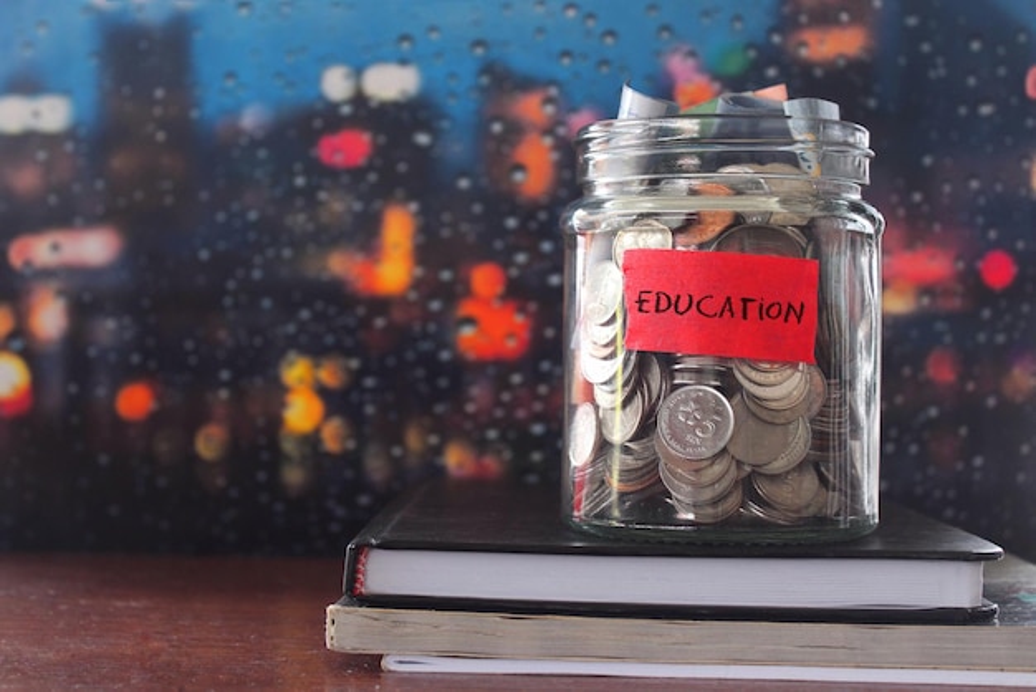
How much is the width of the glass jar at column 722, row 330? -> 4 inches, roughly.
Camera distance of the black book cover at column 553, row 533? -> The camera is 24 inches from the black book cover at column 553, row 533.
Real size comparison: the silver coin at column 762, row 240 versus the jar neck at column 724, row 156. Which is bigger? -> The jar neck, I'd say.
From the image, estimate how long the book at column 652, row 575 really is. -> I'd put the book at column 652, row 575 at 7 inches.
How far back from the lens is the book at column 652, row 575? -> That's 23 inches.
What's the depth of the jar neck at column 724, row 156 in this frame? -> 24 inches from the camera.
